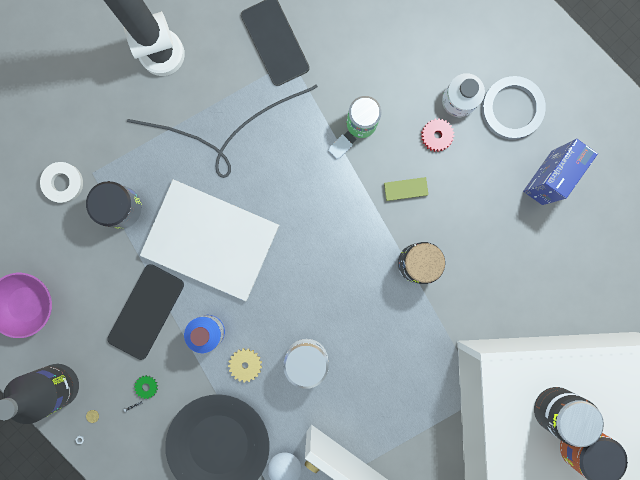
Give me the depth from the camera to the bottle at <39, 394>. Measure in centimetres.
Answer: approx. 157 cm
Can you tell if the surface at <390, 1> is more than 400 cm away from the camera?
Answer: no
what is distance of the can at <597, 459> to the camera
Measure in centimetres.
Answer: approx. 140 cm
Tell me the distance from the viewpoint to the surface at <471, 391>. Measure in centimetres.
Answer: approx. 177 cm
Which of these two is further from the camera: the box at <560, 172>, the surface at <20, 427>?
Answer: the surface at <20, 427>
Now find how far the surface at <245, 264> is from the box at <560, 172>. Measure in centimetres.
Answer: approx. 55 cm
